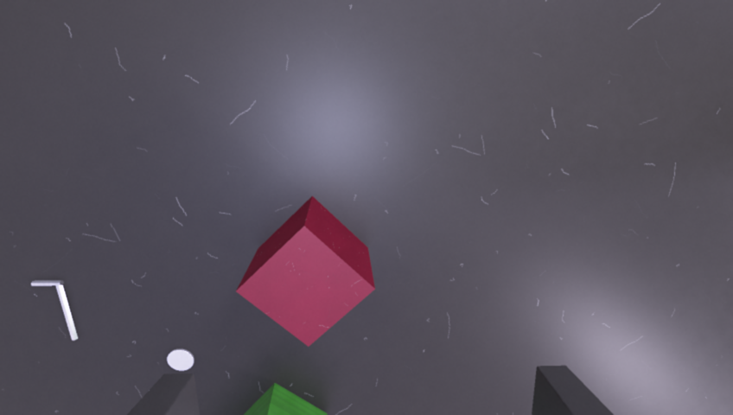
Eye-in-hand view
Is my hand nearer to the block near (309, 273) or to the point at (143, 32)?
the block near (309, 273)
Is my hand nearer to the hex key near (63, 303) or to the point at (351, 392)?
the point at (351, 392)
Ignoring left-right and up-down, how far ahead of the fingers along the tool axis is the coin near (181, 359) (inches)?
6.2 inches
